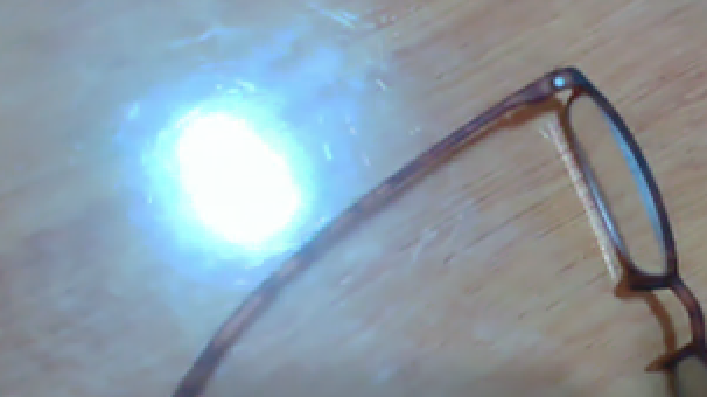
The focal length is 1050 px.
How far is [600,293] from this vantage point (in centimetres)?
26.6

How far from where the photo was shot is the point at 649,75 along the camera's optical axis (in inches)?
10.72

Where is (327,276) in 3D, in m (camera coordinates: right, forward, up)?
(-0.006, 0.261, -0.019)

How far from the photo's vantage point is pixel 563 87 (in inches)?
10.63

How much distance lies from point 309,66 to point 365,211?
3.8cm

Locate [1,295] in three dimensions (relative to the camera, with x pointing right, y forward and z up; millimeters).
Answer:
(-79, 255, -22)

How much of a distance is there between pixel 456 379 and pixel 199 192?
0.077 meters

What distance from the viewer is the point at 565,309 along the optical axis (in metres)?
0.265

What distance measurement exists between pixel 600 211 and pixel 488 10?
0.059 meters

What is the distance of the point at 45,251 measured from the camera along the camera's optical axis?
25.7 centimetres

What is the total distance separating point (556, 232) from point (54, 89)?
124mm

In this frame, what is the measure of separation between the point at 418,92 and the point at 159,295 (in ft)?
0.260

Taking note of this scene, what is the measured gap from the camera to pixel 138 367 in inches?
10.06

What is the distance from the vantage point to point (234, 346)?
25.8 centimetres

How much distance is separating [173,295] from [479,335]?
0.074 m

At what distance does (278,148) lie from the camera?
26.3 cm

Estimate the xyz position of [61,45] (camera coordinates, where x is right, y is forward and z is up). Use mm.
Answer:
(-66, 261, 35)

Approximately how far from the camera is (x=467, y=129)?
0.267m
